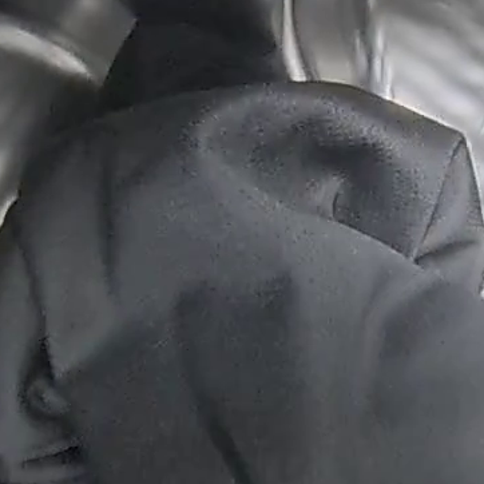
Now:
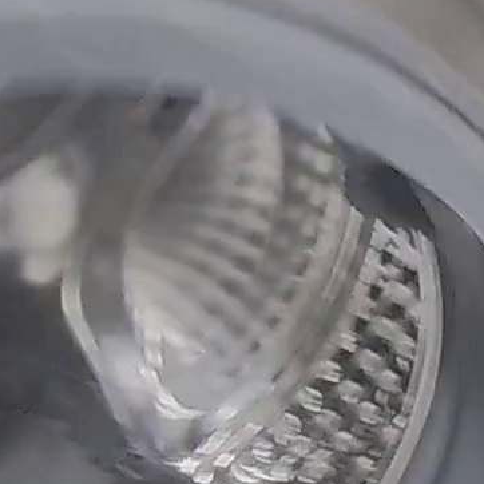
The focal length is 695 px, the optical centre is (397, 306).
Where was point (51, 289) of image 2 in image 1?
[251, 4]
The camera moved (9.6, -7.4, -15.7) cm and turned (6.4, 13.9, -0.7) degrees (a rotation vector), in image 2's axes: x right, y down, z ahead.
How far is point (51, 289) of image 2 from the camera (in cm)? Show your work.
In image 1: (251, 4)
Lens distortion: too large to triangulate
Depth ~ 38.6 cm
